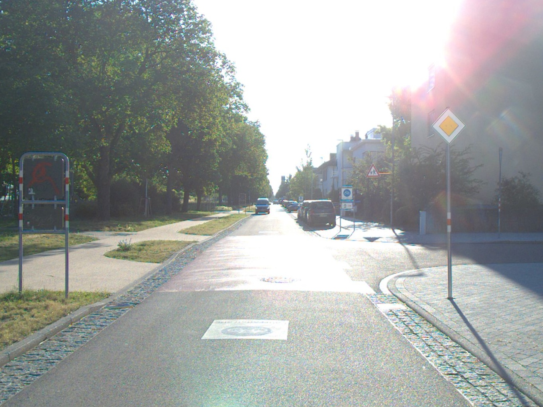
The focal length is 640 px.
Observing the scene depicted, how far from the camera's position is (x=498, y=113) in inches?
1398

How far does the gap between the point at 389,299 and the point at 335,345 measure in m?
3.64

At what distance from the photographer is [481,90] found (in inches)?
1400

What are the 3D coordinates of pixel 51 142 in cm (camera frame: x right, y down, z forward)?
(-790, -210, 2358)

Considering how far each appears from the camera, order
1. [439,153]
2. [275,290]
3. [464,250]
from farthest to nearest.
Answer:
1. [439,153]
2. [464,250]
3. [275,290]

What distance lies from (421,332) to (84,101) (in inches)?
911

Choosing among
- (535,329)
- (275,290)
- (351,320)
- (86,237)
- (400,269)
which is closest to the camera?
(535,329)

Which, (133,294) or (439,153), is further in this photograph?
(439,153)

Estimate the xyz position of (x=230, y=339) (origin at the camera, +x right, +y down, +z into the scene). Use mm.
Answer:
(-459, 1481, 7394)

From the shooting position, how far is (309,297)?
1083 cm

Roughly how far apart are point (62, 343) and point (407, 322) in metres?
4.40

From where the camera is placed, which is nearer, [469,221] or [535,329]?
[535,329]

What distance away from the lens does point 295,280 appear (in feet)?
42.8

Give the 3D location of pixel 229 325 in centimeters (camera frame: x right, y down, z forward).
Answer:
(-54, 150, 838)

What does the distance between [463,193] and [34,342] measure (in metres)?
31.4

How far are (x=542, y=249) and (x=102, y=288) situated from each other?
15.2m

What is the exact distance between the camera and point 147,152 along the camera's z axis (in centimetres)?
3818

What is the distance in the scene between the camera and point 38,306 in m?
9.62

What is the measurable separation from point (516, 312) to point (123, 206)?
36.3 metres

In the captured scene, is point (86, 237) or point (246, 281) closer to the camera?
point (246, 281)

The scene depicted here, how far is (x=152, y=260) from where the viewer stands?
17.2m

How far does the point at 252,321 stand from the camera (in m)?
8.49

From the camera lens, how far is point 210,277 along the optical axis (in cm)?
1367
